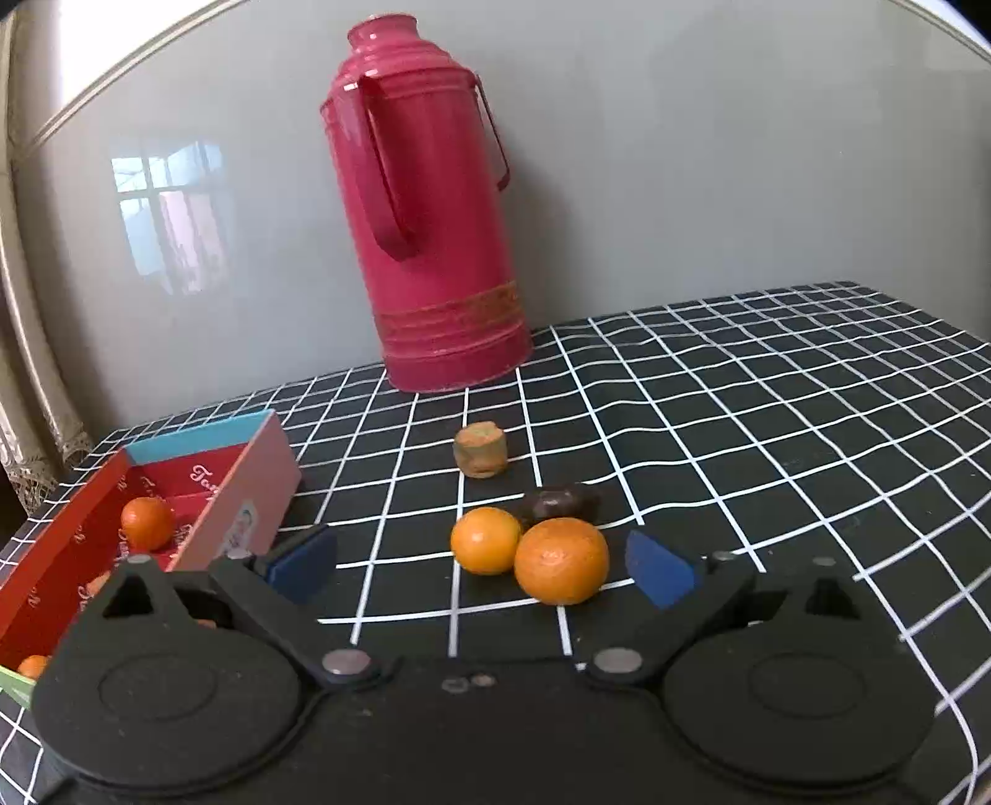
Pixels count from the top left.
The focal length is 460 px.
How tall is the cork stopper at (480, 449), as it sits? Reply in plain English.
I'd say 2.3 cm.
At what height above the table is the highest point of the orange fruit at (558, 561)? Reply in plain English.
Its top is 3.2 cm up.
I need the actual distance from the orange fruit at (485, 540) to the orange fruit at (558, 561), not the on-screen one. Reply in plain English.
The distance is about 3.9 cm.
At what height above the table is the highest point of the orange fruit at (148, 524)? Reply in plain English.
Its top is 4.1 cm up.
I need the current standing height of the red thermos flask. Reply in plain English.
Its top is 33.1 cm up.
